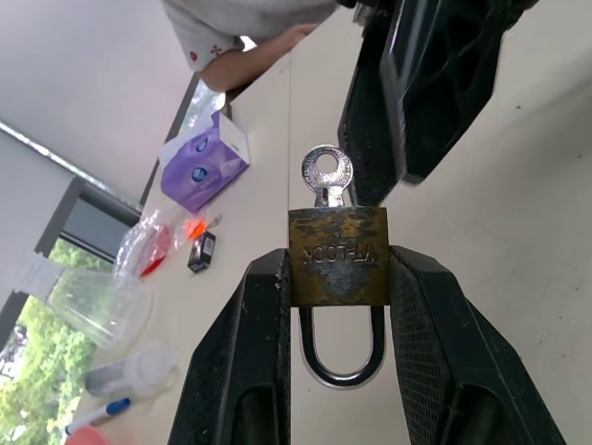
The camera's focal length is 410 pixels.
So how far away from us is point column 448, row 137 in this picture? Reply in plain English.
The range from the camera to point column 448, row 137 is 99 millimeters.
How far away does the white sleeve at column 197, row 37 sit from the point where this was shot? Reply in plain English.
The distance from the camera to the white sleeve at column 197, row 37 is 837 millimeters.
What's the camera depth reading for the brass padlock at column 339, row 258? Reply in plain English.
In camera coordinates, the brass padlock at column 339, row 258 has a depth of 97 millimeters.
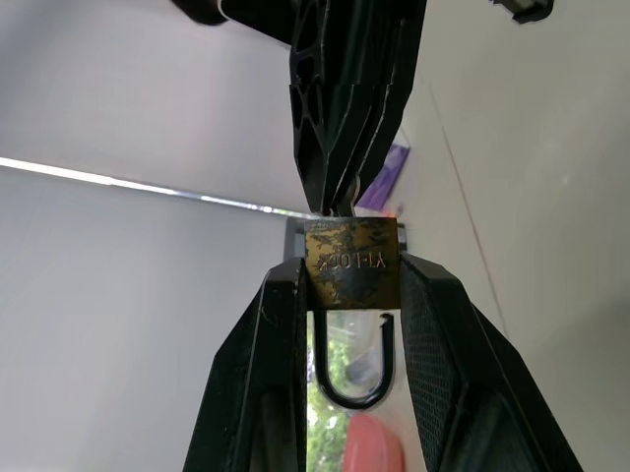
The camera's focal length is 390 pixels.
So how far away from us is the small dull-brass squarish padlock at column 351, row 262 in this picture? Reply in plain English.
The range from the camera to the small dull-brass squarish padlock at column 351, row 262 is 97 millimeters.
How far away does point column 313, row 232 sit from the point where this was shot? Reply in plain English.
The distance from the camera to point column 313, row 232 is 99 millimeters.
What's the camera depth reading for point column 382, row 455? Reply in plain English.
In camera coordinates, point column 382, row 455 has a depth of 386 millimeters.
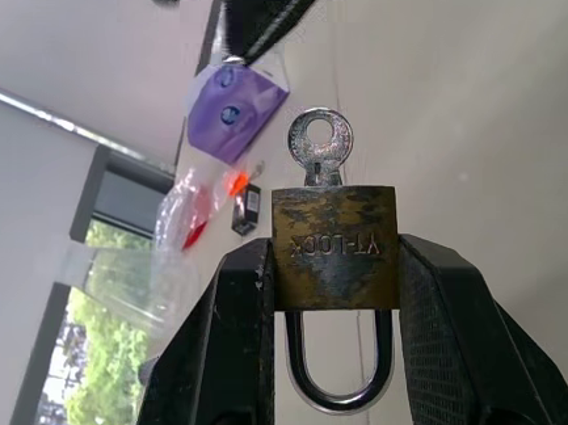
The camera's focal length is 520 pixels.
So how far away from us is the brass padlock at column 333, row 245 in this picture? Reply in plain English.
The range from the camera to the brass padlock at column 333, row 245 is 95 millimeters.
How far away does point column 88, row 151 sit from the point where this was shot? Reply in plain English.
The distance from the camera to point column 88, row 151 is 931 millimeters.
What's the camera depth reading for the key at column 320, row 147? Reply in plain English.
In camera coordinates, the key at column 320, row 147 has a depth of 106 millimeters.
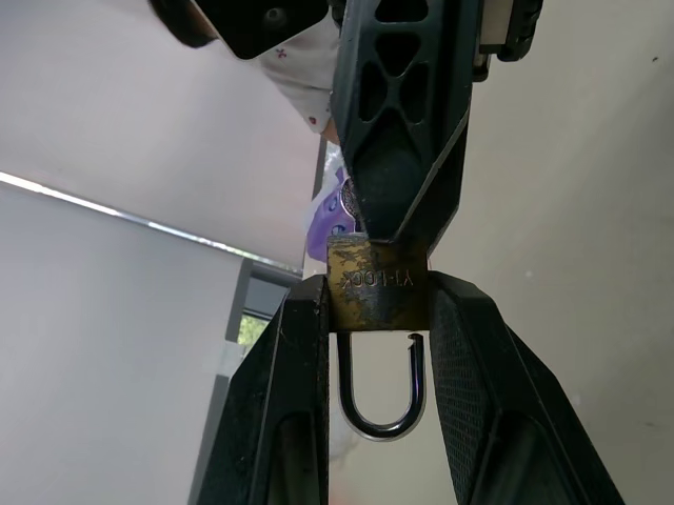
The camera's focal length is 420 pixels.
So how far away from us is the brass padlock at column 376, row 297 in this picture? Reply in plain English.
The range from the camera to the brass padlock at column 376, row 297 is 95 millimeters.
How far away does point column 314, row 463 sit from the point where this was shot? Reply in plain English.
The distance from the camera to point column 314, row 463 is 63 millimeters.
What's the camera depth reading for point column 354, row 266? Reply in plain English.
In camera coordinates, point column 354, row 266 has a depth of 97 millimeters.
